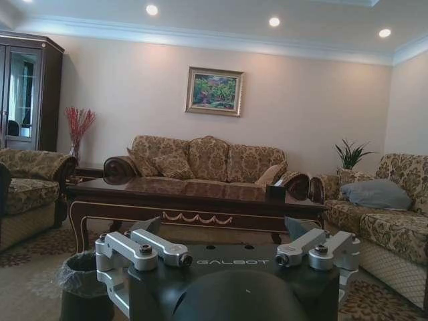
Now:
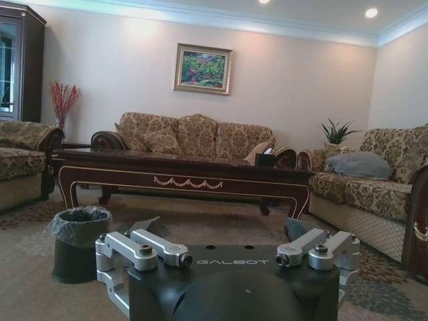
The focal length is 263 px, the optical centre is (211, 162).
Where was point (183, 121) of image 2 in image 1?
[194, 143]
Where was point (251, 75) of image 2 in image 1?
[263, 97]
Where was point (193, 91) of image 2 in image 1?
[204, 113]
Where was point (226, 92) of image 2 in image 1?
[237, 114]
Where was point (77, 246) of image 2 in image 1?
[84, 296]
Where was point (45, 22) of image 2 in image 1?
[63, 50]
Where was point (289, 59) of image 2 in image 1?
[300, 79]
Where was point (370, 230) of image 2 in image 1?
[388, 269]
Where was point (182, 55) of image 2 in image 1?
[193, 78]
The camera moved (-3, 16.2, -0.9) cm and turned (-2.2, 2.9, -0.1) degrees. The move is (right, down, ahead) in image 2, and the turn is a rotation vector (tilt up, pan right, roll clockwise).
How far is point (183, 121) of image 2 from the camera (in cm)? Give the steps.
In image 1: (194, 143)
Lens distortion: small
With the camera's turn undone = (194, 143) rotated by (2.2, -2.9, 0.1) degrees = (181, 133)
Shift in y = 133 - 121 = 12 px
Pixels from centre = 133 - 162 = -29 px
Depth = (focal length * move down - pixels from centre * move ahead) / shift = (263 * 16.2 - (-29) * (-0.9)) / 12 = (4260.6 - 26.1) / 12 = 4234.5 / 12 = 352.9 cm
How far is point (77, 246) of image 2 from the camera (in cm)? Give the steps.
In image 1: (84, 296)
Lens distortion: small
With the camera's turn undone = (84, 296) rotated by (2.2, -2.9, 0.1) degrees = (70, 287)
Shift in y = 287 - 246 = 41 px
Pixels from centre = 287 - 162 = 125 px
Depth = (focal length * move down - pixels from centre * move ahead) / shift = (263 * 16.2 - 125 * (-0.9)) / 41 = (4260.6 - (-112.5)) / 41 = 4373.1 / 41 = 106.7 cm
